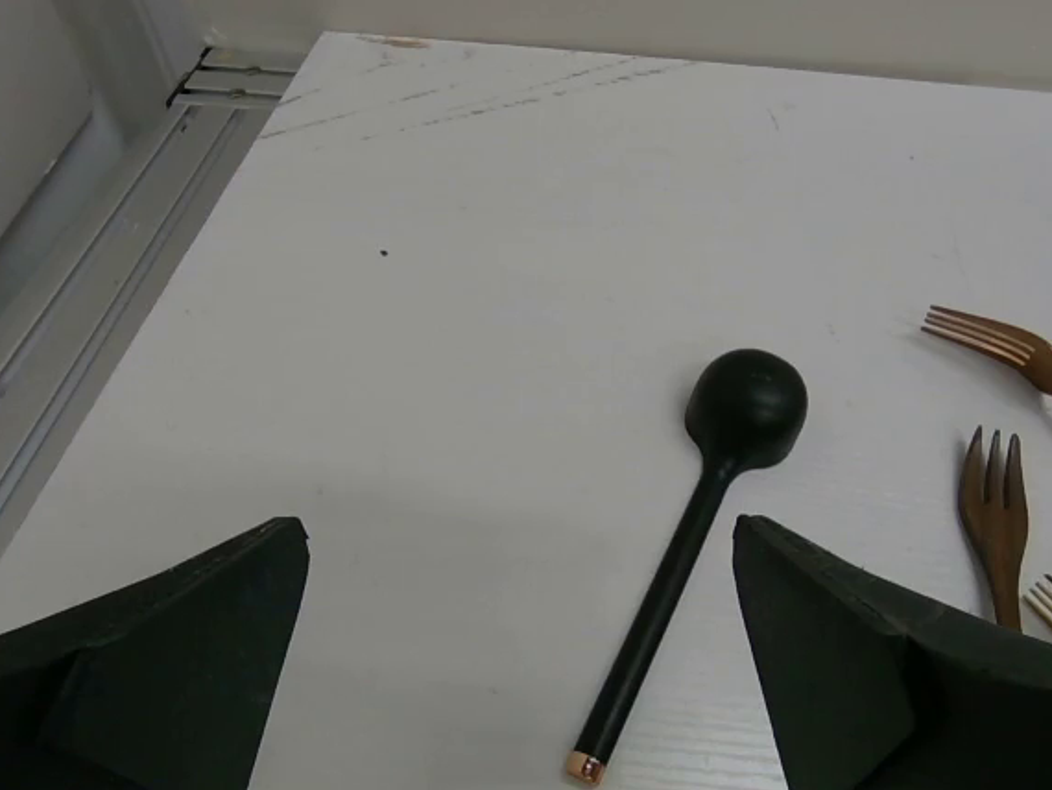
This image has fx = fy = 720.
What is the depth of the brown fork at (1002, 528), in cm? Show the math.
Real size ≈ 2.2 cm
Opposite edges: (966, 528), (1027, 528)
Size in pixels = 1027 - 966 = 61 px
Distance = focal length × real size / size in pixels = 720 × 2.2 / 61 = 26.0 cm
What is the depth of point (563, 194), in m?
0.377
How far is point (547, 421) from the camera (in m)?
0.289
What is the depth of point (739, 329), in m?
0.323
